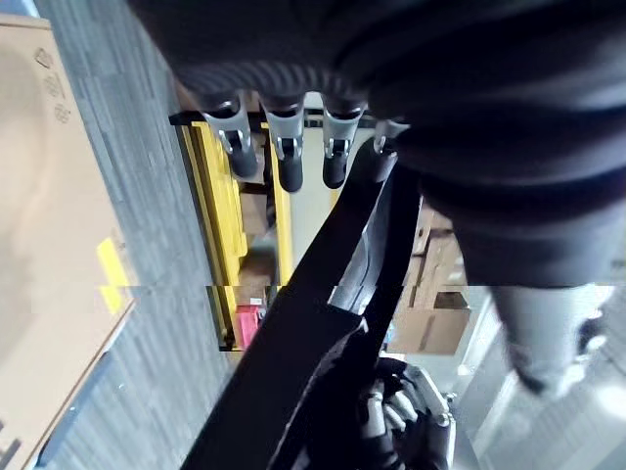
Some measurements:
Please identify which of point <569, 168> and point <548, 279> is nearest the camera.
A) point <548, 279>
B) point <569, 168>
B
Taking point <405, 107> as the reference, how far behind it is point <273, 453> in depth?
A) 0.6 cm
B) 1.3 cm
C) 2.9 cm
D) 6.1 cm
D
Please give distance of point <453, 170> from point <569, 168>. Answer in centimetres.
2.6 cm
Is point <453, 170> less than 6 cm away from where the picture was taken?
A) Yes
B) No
B
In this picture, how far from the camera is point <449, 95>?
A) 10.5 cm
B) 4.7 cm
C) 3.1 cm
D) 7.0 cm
D
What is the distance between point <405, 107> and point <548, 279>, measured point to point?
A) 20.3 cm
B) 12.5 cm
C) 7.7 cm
C
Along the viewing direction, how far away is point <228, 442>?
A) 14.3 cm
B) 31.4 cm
A
